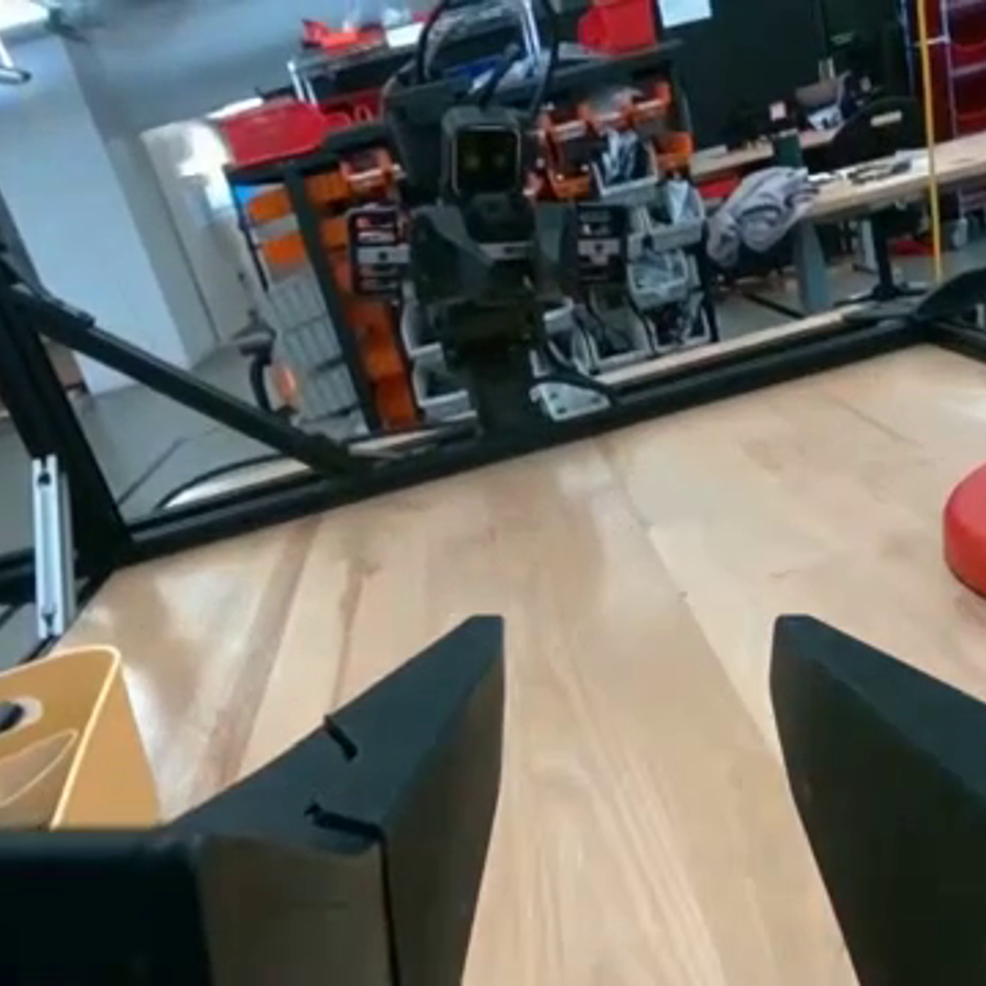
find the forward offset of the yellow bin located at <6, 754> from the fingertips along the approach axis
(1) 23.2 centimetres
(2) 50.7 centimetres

1

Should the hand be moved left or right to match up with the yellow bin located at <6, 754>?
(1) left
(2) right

1

